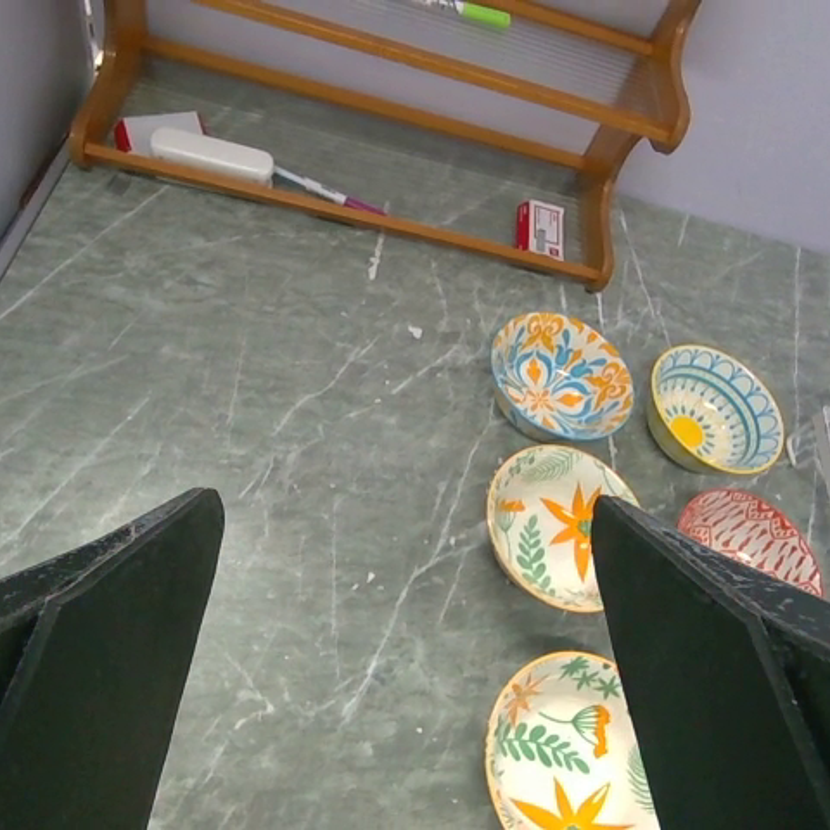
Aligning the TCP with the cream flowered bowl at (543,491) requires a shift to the right.
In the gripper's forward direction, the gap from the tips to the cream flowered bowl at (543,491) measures 208 millimeters.
